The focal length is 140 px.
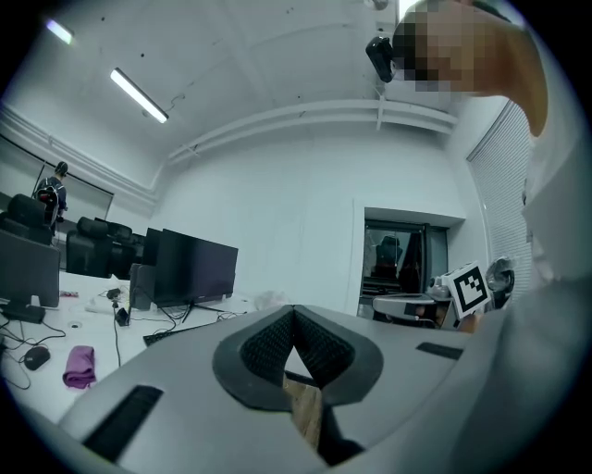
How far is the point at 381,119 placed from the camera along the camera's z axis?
3.676 feet

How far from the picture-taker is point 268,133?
192.4 cm

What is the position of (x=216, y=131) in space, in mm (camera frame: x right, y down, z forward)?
(-1144, -1578, 1628)

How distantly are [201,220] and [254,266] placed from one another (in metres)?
1.215

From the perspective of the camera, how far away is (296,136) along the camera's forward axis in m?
1.729

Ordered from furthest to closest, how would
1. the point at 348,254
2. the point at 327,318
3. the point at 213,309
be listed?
the point at 348,254, the point at 213,309, the point at 327,318

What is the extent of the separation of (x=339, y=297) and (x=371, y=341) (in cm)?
121.3

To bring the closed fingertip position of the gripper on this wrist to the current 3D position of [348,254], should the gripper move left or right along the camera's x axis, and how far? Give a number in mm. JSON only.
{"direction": "right", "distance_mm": 474}

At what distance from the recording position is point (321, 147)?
5.105 ft

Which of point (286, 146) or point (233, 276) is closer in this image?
point (233, 276)

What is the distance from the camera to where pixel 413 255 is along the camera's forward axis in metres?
1.327

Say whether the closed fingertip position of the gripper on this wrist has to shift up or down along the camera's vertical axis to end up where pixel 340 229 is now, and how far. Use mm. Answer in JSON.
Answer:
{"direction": "up", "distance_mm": 133}

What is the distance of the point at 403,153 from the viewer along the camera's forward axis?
4.049ft

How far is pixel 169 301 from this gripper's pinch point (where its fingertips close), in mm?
812

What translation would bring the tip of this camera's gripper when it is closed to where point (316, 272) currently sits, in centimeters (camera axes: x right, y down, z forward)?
(20.0, 26.4, 112.2)

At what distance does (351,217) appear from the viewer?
125.1 centimetres

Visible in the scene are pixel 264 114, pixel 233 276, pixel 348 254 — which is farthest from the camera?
pixel 264 114

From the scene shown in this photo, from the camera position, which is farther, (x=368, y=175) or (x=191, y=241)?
(x=368, y=175)

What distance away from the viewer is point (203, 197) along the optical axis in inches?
78.87

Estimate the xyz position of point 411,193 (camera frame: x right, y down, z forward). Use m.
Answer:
(1.169, -0.446, 1.116)

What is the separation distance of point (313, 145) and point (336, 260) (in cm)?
145.3

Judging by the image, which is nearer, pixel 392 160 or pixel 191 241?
pixel 191 241

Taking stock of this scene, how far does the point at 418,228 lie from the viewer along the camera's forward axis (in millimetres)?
1246

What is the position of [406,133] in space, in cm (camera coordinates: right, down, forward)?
(148.7, -137.4, 128.3)

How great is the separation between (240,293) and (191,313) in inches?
29.05

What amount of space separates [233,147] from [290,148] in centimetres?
117.4

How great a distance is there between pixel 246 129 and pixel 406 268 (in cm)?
276.5
